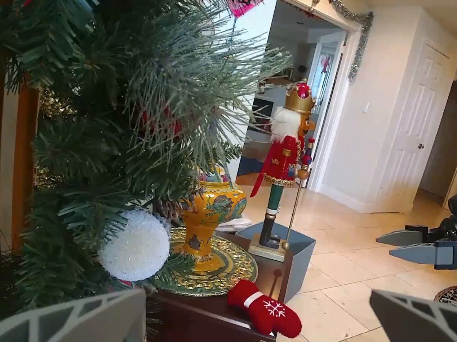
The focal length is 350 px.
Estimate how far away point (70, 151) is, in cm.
23.9
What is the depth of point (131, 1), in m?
0.223
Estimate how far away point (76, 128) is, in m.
0.241
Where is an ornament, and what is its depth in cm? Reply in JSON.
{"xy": [134, 254], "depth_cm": 31.6}
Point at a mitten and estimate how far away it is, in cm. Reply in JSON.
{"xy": [269, 316], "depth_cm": 52.2}
